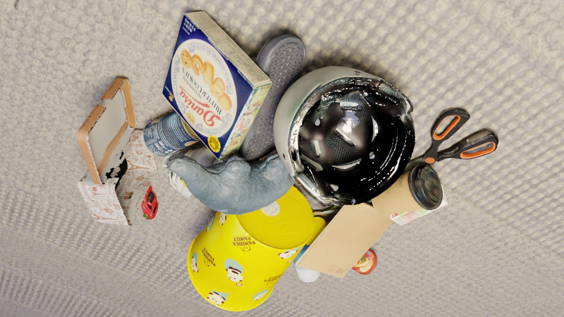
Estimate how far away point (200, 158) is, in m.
0.80
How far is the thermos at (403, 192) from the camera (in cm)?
83.3
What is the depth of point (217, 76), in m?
0.67
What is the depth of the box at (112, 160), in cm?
80.3
